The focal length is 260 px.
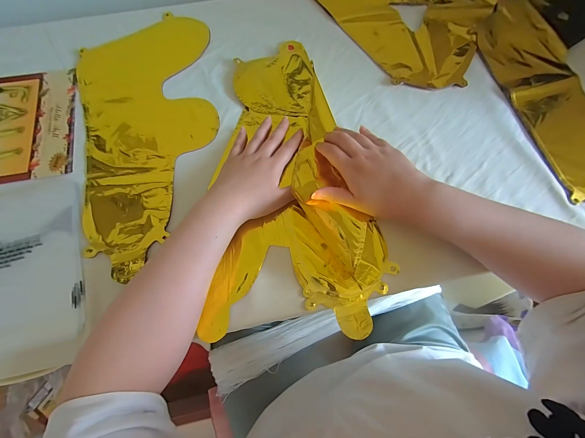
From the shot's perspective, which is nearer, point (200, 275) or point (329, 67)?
point (200, 275)

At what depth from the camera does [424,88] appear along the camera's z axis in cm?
42.0

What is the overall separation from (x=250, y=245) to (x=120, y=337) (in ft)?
0.533

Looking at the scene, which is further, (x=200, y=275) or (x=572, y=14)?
(x=572, y=14)

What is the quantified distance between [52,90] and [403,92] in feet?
1.784

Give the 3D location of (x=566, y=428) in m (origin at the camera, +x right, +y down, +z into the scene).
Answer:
(0.194, 0.149, 0.187)

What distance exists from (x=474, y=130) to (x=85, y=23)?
2.139 ft

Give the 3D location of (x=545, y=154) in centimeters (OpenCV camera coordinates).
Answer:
(36.9, -9.4, 38.5)

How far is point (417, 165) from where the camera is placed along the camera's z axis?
381 millimetres

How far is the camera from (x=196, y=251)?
0.285 meters

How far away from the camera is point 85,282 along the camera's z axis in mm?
326

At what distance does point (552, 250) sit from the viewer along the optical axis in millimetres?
277

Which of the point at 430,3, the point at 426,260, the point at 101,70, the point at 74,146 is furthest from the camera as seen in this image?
the point at 430,3

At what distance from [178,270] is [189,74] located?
1.073 ft

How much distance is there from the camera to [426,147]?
39.2cm

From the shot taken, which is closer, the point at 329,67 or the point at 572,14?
the point at 329,67

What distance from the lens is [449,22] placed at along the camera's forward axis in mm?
459

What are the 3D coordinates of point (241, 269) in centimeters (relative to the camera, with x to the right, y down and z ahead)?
(-6.4, 6.4, 33.5)

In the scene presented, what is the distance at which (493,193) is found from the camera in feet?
1.202

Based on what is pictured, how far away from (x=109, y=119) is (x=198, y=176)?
0.176 m

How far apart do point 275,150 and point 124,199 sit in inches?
8.44

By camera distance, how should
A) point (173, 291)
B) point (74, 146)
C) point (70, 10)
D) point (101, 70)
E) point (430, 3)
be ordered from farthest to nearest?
point (70, 10) → point (430, 3) → point (101, 70) → point (74, 146) → point (173, 291)

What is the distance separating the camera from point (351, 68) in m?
0.435
